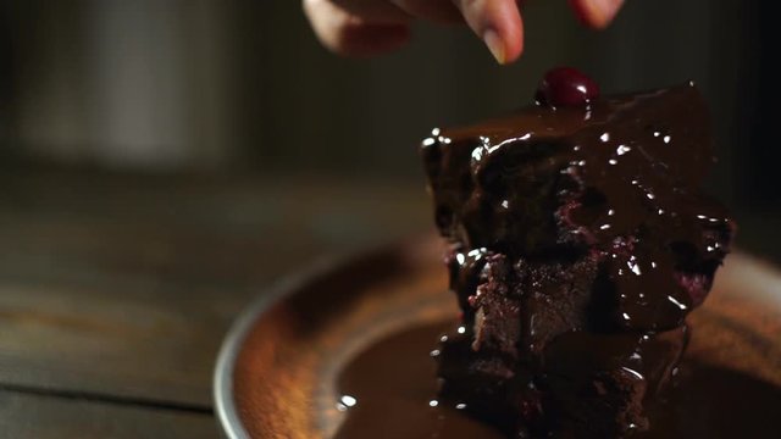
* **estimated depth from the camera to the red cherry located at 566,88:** 16.0 in
